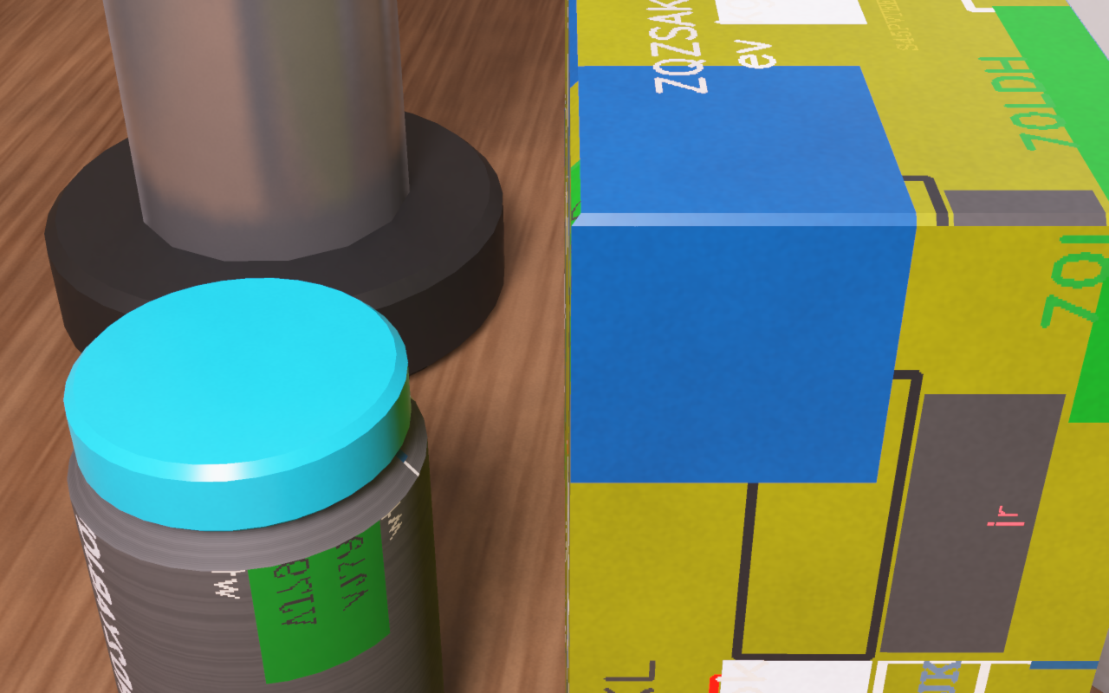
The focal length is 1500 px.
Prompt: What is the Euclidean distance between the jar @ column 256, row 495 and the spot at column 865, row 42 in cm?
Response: 14.2 cm

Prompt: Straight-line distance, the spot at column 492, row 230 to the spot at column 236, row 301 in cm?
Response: 17.9 cm

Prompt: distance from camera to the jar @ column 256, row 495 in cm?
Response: 25.5 cm

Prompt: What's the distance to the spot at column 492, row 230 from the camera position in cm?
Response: 46.4 cm

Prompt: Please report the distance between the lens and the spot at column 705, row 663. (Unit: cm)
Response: 15.6 cm

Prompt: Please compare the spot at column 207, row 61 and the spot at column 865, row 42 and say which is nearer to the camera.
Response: The spot at column 865, row 42

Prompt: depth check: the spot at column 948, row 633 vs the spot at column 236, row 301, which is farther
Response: The spot at column 236, row 301

